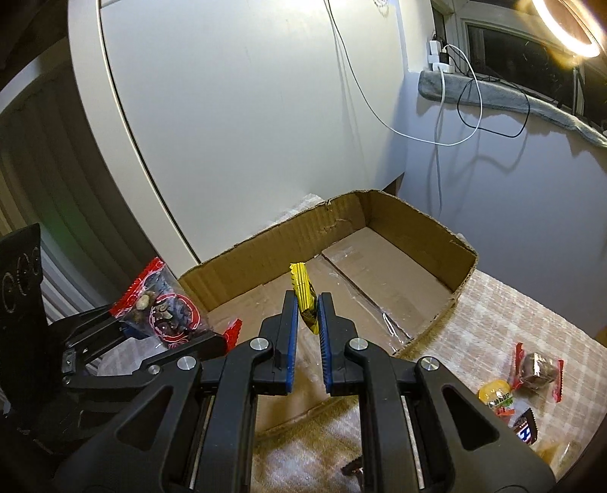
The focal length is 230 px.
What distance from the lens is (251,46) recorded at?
224mm

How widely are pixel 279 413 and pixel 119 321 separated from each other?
5.71 inches

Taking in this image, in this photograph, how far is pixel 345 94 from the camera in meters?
0.37

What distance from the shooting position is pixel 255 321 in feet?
0.75

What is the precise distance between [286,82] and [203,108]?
13.3 cm

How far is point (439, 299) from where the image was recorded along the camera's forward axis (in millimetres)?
209

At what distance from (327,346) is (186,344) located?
0.268ft

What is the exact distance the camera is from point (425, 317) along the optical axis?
0.20 m

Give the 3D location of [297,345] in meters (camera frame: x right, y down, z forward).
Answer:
(-0.007, 0.099, 0.204)

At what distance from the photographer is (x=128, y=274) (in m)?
0.36

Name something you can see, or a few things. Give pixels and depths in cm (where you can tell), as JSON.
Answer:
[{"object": "box", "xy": [266, 243], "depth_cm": 25.0}, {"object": "slim yellow snack packet", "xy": [304, 292], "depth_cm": 11.5}, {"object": "loose wrapped snacks", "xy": [531, 372]}, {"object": "bag", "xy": [163, 307], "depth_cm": 12.0}, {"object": "counter", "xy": [505, 303]}]

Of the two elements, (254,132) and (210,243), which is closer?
(254,132)

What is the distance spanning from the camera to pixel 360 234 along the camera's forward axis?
0.30 meters

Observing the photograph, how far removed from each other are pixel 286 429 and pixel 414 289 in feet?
0.60

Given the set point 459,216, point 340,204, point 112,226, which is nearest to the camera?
point 340,204

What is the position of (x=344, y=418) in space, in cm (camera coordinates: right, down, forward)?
(3.2, 14.6, 14.9)

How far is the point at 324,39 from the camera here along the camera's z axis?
28.4 centimetres

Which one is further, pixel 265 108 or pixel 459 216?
pixel 459 216
